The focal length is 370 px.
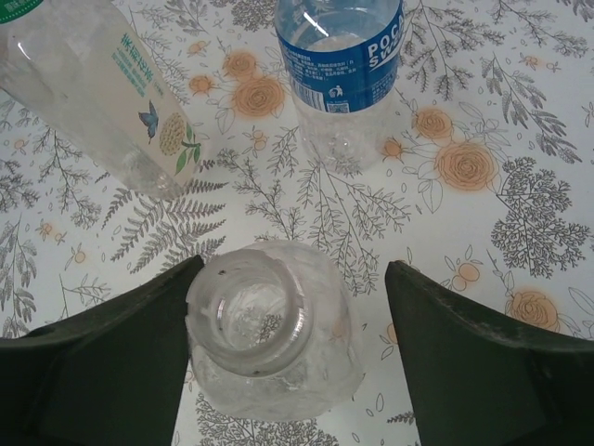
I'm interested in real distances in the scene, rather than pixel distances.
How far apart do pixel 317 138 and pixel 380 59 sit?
3.04 inches

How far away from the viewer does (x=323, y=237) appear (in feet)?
0.835

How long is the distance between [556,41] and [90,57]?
1.098 ft

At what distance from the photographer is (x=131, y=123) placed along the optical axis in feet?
0.674

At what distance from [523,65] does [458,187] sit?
0.404ft

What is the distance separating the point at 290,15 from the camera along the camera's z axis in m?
0.173

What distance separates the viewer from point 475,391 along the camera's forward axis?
0.246 ft

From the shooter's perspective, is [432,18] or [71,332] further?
[432,18]

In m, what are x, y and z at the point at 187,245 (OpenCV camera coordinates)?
(-0.080, 0.018, 0.265)

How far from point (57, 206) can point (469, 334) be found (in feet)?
1.042

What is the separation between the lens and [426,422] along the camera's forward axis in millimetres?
104

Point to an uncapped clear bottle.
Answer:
(270, 339)

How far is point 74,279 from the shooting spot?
0.875 feet

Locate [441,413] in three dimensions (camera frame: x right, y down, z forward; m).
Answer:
(0.037, 0.049, 0.093)

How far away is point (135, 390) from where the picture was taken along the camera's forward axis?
8.8 centimetres

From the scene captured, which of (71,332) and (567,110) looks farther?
(567,110)

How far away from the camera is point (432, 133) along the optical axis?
27.4 centimetres
